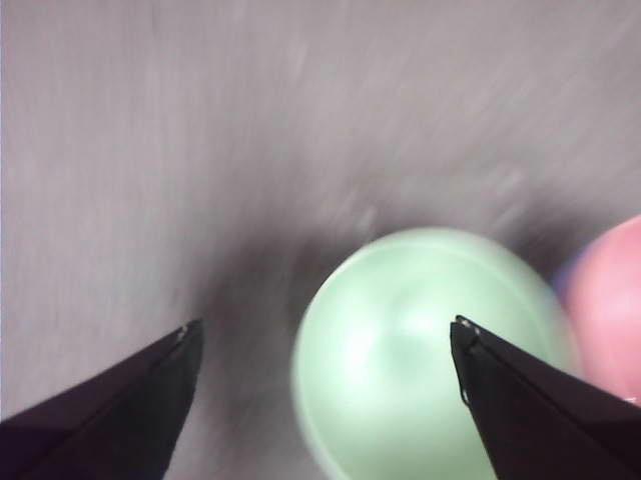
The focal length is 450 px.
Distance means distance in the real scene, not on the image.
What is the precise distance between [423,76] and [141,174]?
0.259 m

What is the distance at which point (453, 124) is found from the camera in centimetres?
40.0

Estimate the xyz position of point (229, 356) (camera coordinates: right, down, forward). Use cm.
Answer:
(-6.7, 7.9, 31.1)

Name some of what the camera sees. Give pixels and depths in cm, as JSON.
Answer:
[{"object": "green bowl", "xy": [421, 350], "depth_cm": 31.2}]

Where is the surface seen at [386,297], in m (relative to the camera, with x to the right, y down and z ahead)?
(0.040, 0.039, 0.310)

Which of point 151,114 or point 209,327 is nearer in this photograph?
point 209,327

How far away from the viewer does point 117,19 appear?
411mm

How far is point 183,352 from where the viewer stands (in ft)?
0.369

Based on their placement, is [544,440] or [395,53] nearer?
[544,440]

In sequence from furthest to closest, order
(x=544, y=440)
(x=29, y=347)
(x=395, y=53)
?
(x=395, y=53) → (x=29, y=347) → (x=544, y=440)

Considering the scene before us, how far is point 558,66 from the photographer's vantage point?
1.420 feet

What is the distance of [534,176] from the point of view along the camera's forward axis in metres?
0.387

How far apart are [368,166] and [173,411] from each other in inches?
11.63

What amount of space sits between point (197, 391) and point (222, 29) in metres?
0.315

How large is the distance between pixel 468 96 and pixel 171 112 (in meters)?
0.260

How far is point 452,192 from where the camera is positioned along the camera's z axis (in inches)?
14.77

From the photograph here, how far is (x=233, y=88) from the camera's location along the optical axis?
39.5cm

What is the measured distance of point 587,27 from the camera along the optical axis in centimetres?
45.3
